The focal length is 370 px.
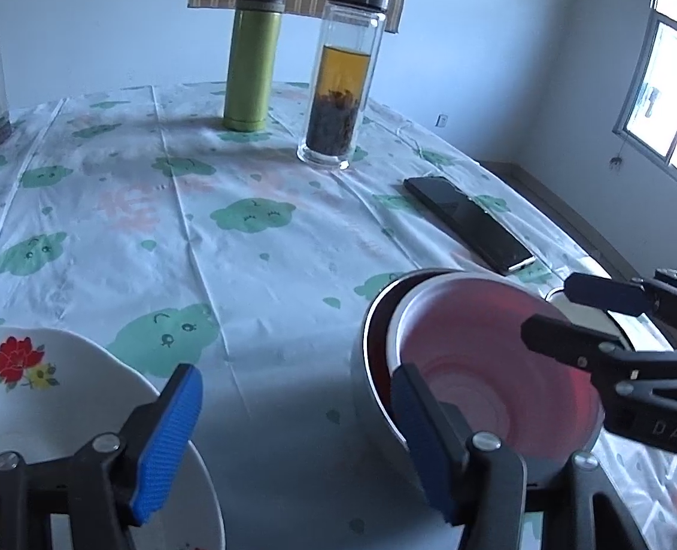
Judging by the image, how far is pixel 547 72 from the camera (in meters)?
2.487

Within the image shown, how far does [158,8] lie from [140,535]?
70.27 inches

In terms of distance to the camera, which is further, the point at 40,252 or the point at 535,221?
the point at 535,221

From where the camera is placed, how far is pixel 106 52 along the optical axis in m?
1.151

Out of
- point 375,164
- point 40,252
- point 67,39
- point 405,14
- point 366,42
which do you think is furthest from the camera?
point 405,14

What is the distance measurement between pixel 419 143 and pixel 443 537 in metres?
0.535

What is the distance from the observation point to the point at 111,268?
21.4cm

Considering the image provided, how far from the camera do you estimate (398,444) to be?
11.9 cm

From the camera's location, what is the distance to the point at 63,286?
0.191 meters

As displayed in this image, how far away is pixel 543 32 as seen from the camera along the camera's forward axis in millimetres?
2170

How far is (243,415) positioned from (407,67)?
2.312 m

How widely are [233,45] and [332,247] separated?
0.299m

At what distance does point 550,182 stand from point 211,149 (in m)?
3.324

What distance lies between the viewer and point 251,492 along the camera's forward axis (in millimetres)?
140

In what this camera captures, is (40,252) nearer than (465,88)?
Yes

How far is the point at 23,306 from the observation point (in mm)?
169

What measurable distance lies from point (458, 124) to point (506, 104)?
1.827 feet

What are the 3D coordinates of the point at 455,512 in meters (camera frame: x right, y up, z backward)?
(0.026, -0.050, -0.063)

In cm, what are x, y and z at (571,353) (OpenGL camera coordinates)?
(10.6, -3.5, -13.9)

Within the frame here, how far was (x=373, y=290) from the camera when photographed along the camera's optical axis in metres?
0.263

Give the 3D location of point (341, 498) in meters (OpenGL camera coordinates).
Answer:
(0.004, -0.104, -0.148)

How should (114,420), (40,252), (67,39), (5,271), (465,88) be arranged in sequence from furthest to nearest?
1. (465,88)
2. (67,39)
3. (40,252)
4. (5,271)
5. (114,420)

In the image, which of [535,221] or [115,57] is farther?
[115,57]
